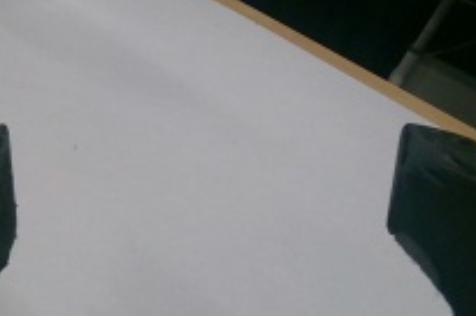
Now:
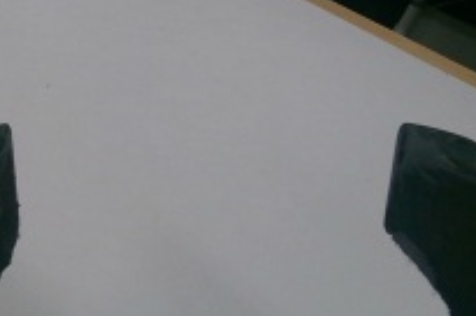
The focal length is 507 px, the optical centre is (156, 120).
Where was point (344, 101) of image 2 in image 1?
[353, 160]
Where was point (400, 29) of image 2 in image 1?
[396, 77]
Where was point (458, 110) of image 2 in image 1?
hidden
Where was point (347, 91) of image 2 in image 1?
[355, 150]
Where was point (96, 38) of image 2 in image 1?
[113, 91]
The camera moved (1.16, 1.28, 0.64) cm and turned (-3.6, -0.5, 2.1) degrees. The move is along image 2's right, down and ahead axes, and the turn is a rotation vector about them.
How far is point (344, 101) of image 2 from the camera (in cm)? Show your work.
Same point in image 1: (353, 160)
Lens distortion: small
Corrected for the turn = (353, 160) rotated by (3.6, 0.5, -2.1) degrees = (358, 121)
Disparity in y = 121 − 101 = 20 px
Pixels from centre = 121 − 120 = 1 px
Depth = (focal length × move down − pixels from centre × move ahead) / disparity = (507 × 1.28 − 1 × 0.64) / 20 = (648.96 − 0.64) / 20 = 648.32 / 20 = 32.4 cm
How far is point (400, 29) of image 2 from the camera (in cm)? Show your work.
Same point in image 1: (396, 77)
Lens distortion: small
Corrected for the turn = (396, 77) rotated by (3.6, 0.5, -2.1) degrees = (401, 35)
Disparity in y = 35 − 29 = 6 px, too small to triangulate
Estimated depth ≈ 160.9 cm
